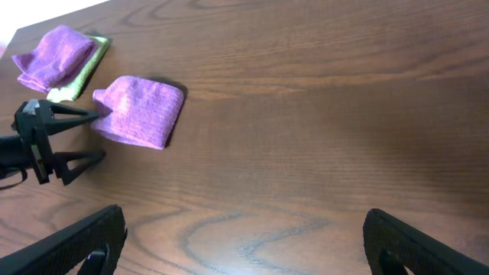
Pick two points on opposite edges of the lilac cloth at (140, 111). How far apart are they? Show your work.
True span: about 14.8 cm
Endpoints: (94, 101), (175, 120)
Span in the image = sqrt((175 - 94)^2 + (120 - 101)^2) = 83 px
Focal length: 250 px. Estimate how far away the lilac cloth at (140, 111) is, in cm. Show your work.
Depth = focal length * true span / span in the image = 250 * 14.8 / 83 = 44.6 cm
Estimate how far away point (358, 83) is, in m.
0.336
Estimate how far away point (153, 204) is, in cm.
38.2
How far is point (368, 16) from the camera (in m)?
0.368
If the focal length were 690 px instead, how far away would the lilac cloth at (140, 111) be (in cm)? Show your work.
Depth = focal length * true span / span in the image = 690 * 14.8 / 83 = 123.0 cm
